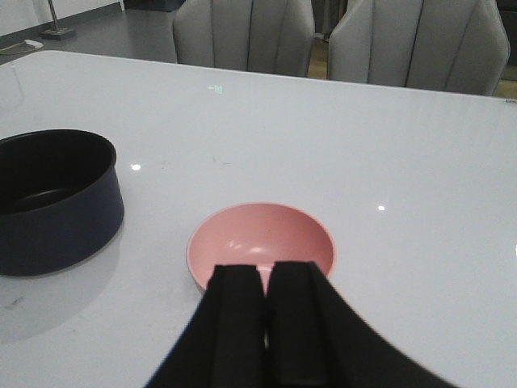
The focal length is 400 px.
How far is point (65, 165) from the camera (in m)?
0.510
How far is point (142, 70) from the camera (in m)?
0.932
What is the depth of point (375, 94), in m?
0.808
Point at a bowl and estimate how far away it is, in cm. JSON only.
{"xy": [259, 234], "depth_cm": 40.5}
